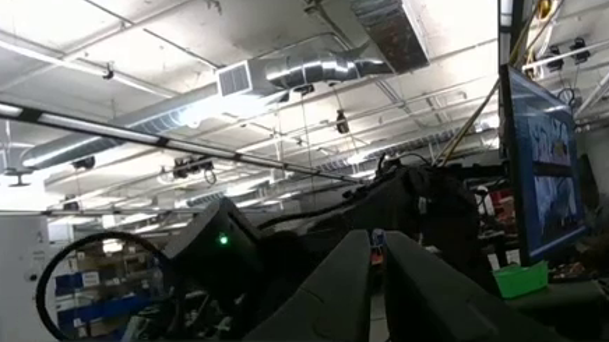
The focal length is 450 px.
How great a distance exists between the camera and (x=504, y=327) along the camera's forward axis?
0.059m

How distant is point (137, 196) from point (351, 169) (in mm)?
2417

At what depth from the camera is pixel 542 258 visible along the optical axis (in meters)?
0.898

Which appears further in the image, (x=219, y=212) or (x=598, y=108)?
(x=598, y=108)

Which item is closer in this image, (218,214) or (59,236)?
(218,214)

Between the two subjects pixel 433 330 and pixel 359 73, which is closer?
pixel 433 330

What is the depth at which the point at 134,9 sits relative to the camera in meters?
2.844

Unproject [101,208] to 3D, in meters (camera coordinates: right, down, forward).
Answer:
(-2.212, 0.413, 5.087)

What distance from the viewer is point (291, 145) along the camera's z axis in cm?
520.1

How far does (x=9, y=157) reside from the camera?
413.9 centimetres

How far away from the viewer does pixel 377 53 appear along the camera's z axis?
360.2cm

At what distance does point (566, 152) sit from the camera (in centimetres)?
119.7

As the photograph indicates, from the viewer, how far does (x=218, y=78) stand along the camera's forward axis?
142.59 inches

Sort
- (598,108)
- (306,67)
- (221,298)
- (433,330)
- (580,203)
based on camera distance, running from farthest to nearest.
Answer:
(598,108) > (306,67) > (580,203) > (221,298) > (433,330)

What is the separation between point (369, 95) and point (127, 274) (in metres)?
3.118

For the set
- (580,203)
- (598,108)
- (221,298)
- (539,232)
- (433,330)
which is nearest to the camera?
(433,330)

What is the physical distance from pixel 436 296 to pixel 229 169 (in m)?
5.251

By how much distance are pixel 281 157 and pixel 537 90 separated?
420.7 cm

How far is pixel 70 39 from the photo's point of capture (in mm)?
3043

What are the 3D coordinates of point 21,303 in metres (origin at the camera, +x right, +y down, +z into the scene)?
(-2.596, 1.223, 4.313)

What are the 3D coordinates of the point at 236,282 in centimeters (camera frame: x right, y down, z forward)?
(-5.4, 9.0, 37.0)

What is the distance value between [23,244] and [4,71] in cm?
194.7

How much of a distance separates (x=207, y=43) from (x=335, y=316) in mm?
3542
